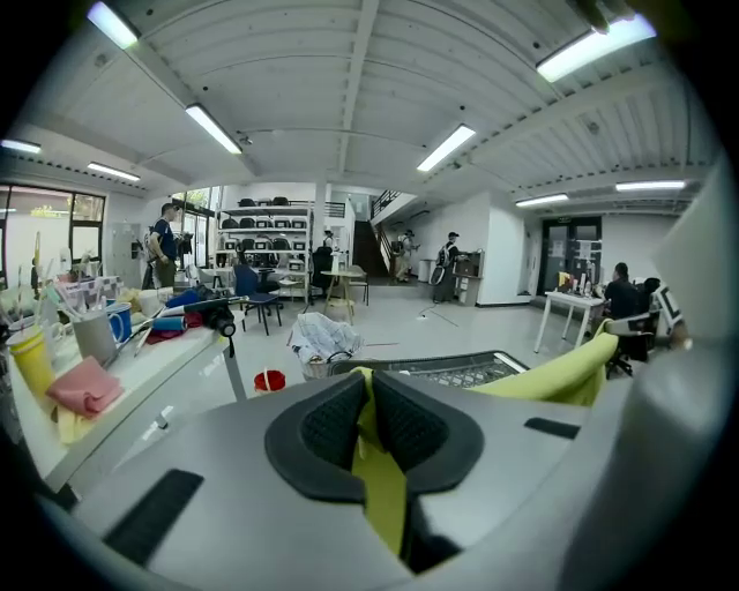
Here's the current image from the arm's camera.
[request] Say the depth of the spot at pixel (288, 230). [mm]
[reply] 2988 millimetres
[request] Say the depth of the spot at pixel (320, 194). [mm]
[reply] 3351 millimetres
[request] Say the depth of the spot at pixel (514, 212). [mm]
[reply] 3290 millimetres
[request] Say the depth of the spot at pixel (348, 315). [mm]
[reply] 2711 millimetres
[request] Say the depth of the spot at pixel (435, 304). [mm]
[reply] 3720 millimetres
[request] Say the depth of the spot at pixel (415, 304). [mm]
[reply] 3621 millimetres
